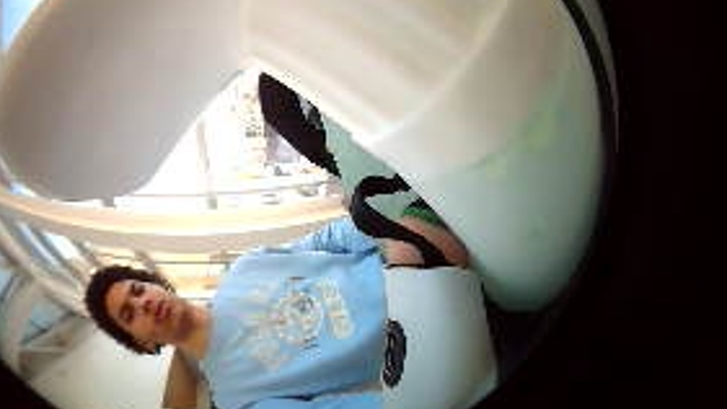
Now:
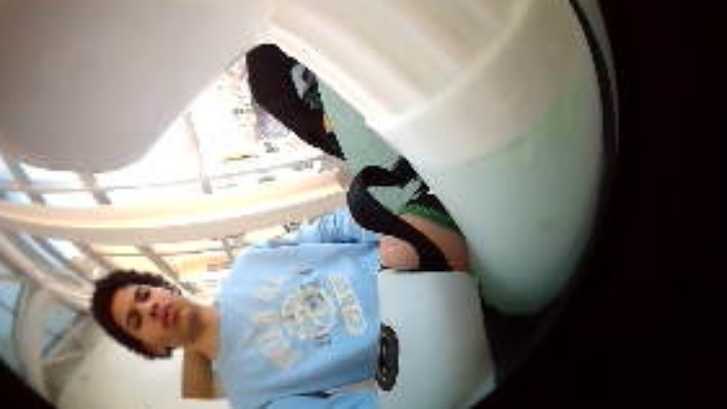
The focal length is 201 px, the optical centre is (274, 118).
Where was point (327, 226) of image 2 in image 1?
[321, 237]
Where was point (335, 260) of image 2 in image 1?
[326, 268]
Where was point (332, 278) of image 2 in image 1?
[322, 285]
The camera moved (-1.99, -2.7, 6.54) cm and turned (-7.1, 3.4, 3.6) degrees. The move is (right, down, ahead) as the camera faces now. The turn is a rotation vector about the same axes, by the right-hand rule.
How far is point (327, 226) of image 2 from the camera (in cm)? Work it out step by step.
Same point in image 1: (321, 237)
Lens distortion: too large to triangulate
Estimated depth ≈ 51.5 cm
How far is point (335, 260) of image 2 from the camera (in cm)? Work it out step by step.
Same point in image 1: (326, 268)
Lens distortion: too large to triangulate
Estimated depth ≈ 42.3 cm
